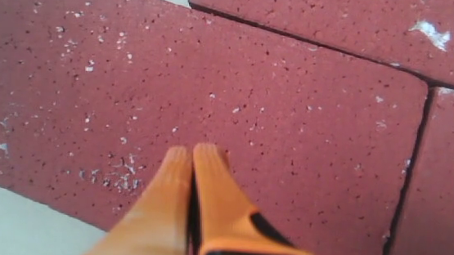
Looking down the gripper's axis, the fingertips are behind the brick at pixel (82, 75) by 9.6 centimetres.
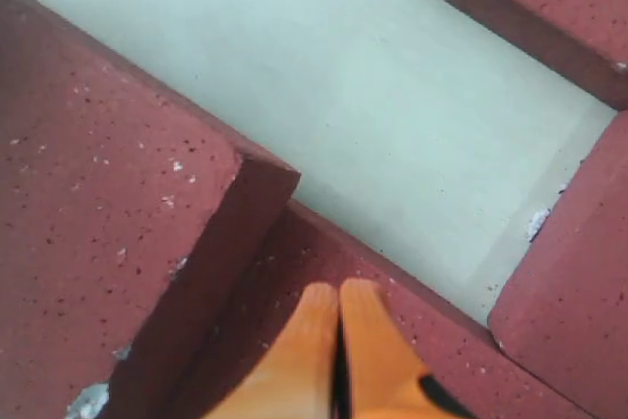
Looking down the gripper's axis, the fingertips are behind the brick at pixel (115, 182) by 6.6 centimetres.
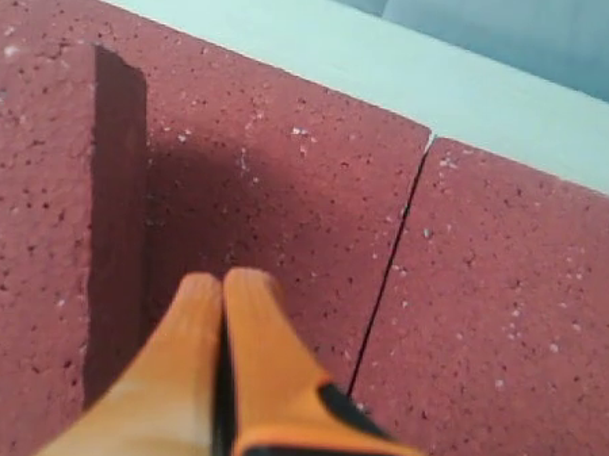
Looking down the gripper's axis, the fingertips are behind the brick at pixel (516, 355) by 7.1 centimetres.
